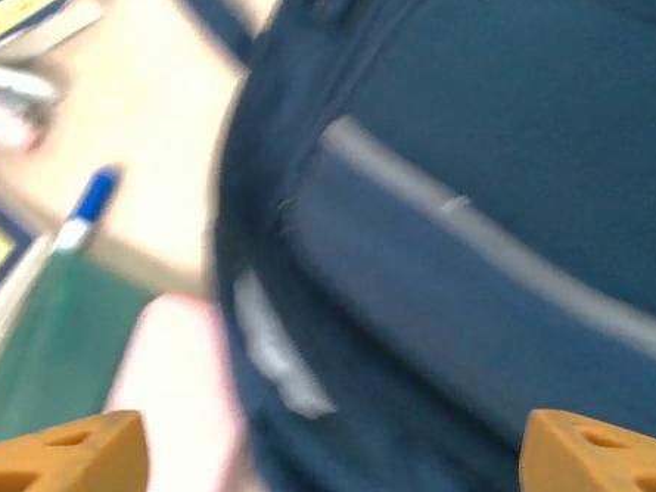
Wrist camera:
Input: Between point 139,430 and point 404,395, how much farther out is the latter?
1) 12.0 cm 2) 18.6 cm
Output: 1
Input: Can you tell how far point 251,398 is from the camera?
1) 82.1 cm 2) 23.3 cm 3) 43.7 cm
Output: 2
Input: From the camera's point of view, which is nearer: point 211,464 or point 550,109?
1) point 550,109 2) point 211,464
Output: 1
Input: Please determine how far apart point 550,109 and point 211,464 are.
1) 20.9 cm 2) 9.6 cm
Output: 1
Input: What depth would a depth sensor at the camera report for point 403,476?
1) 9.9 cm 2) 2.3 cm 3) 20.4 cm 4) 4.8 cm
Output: 3
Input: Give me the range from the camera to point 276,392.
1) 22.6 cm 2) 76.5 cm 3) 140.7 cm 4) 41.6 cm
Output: 1
